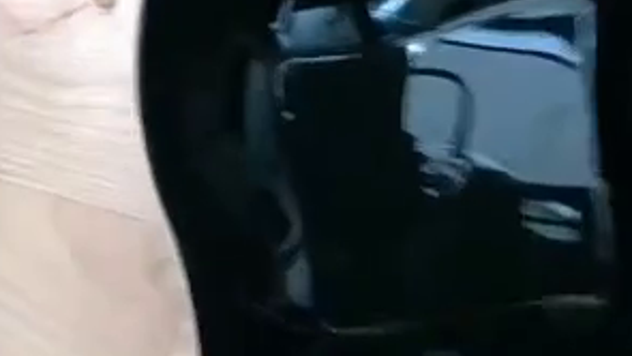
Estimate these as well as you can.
Is the spot at (172,172) less than 300mm from the camera? (Y/N)

Y

depth from camera for the spot at (112,151)

132mm

Distance of the spot at (112,151) relative to the spot at (202,67)?

24mm

What is the distance between the camera and the spot at (183,219)?

133mm

what is distance of the spot at (429,1) to the camera

129mm

Looking at this photo, what's the depth of the spot at (196,335)?

135mm

What is the depth value of the spot at (202,67)?

130mm

